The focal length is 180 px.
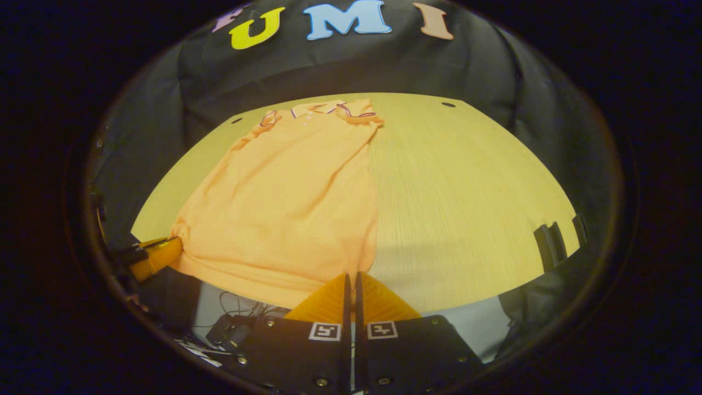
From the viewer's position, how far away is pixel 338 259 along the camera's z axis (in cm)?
15.7

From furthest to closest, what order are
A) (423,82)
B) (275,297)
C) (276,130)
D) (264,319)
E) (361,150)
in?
1. (423,82)
2. (276,130)
3. (361,150)
4. (275,297)
5. (264,319)

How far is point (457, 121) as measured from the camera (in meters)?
0.36

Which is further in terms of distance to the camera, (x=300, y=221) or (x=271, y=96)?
(x=271, y=96)

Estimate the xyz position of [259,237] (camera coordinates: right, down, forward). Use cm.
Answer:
(-10.4, 4.6, 17.3)

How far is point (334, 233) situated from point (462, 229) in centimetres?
14.2

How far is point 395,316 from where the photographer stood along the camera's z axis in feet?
0.25

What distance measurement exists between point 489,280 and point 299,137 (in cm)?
40.1

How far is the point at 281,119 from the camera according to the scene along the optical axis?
41.4 cm

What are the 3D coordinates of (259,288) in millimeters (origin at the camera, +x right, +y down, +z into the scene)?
(-92, 97, 136)

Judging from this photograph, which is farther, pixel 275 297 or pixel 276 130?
pixel 276 130

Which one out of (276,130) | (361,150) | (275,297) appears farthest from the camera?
(276,130)

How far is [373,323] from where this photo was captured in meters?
0.07

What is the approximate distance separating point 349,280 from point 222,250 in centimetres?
15.4

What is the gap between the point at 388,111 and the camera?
408 millimetres

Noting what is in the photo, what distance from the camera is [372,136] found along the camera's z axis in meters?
0.31

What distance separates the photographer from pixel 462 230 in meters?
0.17

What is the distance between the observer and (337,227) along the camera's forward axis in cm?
18.1

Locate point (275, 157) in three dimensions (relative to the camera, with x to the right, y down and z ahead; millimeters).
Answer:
(-133, -87, 276)

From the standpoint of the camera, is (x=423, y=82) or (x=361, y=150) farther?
(x=423, y=82)

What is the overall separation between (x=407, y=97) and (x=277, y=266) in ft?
2.27

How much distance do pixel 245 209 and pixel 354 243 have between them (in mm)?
150

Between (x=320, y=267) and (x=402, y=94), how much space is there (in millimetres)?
722
